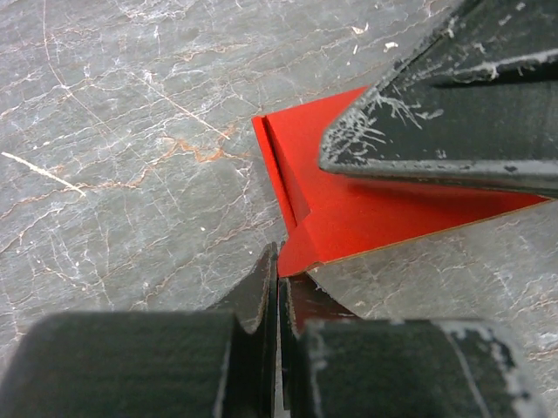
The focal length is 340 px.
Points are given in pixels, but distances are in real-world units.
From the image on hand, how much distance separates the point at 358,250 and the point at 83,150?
188 millimetres

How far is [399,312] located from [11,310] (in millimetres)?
192

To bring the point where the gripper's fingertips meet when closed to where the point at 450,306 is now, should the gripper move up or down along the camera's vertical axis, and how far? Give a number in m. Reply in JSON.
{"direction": "down", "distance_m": 0.025}

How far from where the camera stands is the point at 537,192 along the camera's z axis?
0.071m

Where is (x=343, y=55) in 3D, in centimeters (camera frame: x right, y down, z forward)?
(3.9, -10.0, 22.0)

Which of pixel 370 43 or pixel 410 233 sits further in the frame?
pixel 370 43

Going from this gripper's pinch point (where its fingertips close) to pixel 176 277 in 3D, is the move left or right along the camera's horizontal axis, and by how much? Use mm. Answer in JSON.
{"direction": "left", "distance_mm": 52}

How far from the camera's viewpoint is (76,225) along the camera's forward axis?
188 mm

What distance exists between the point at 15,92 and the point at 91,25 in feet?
0.238

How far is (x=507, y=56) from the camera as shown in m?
0.071

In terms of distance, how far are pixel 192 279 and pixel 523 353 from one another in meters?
0.154

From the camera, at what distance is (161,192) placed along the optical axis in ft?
0.629

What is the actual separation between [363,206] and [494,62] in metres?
0.050

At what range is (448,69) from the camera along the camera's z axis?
8.0cm

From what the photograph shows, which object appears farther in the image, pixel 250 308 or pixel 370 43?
pixel 370 43

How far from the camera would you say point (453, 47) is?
0.079 metres

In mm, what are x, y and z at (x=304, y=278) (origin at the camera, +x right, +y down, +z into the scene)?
(6, 21, 106)

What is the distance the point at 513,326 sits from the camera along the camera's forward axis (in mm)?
151

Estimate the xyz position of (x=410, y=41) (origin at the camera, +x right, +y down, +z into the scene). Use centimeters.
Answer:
(8.2, -11.0, 22.1)

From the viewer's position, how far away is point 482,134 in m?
0.076

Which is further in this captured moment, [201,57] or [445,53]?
[201,57]

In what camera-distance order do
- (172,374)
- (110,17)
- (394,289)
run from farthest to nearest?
(110,17) > (394,289) > (172,374)

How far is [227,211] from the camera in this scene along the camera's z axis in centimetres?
18.4

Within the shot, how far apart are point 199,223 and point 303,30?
0.150 meters

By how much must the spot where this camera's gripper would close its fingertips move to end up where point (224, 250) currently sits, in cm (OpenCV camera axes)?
(-2.8, 0.1, 2.6)

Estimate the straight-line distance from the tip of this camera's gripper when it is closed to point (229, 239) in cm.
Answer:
3.8

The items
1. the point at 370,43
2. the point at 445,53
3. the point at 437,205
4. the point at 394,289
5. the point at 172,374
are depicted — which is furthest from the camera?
the point at 370,43
